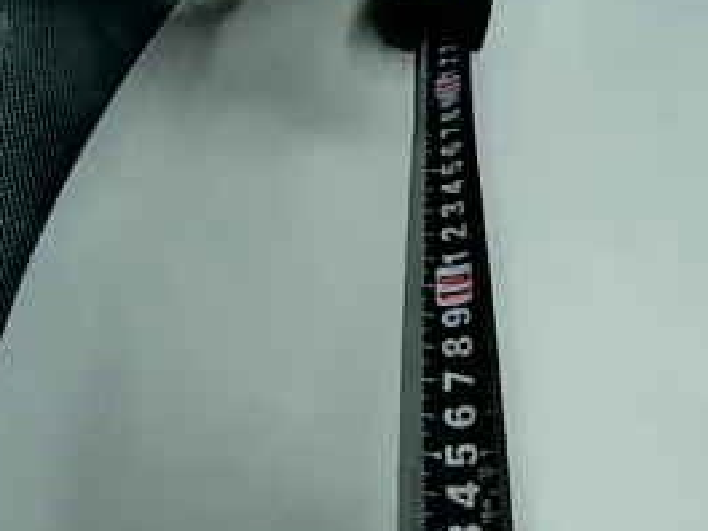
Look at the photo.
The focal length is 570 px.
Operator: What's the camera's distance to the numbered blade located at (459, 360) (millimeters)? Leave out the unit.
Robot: 142
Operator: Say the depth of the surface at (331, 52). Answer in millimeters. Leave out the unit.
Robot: 242
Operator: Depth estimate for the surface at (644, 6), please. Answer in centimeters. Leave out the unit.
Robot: 24.4
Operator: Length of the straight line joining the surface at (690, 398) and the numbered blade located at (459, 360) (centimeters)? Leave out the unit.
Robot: 6.5
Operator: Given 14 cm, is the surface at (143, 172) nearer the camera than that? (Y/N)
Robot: N
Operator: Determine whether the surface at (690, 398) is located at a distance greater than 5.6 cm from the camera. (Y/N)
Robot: Y
